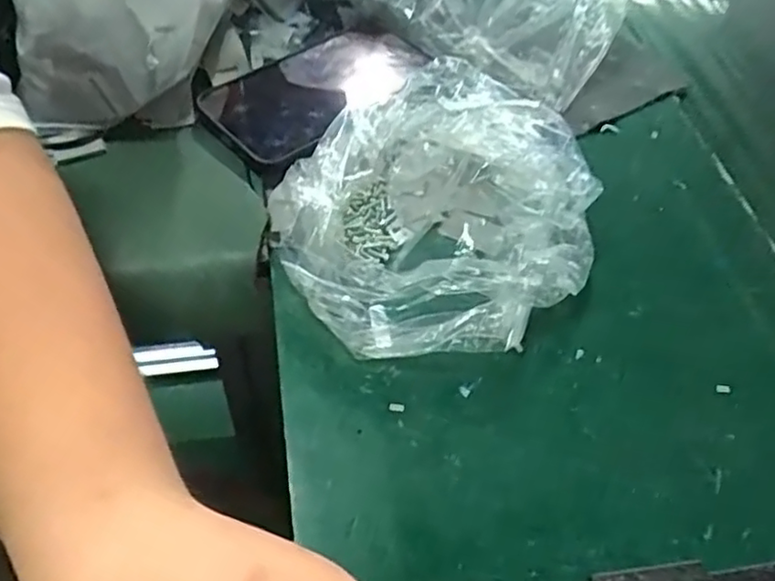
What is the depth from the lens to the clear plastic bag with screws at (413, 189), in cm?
34.8
